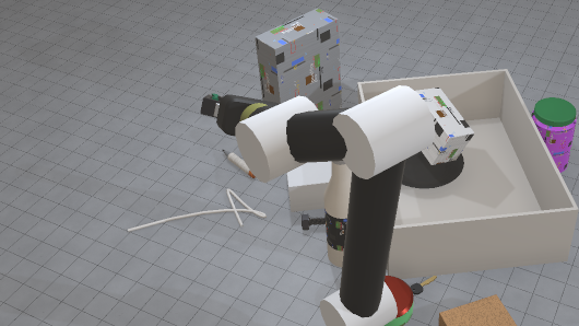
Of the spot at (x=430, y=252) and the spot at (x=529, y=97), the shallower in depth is the spot at (x=430, y=252).
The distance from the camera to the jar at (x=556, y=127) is 1.30 m.
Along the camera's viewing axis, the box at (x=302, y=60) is 1.44 m out.
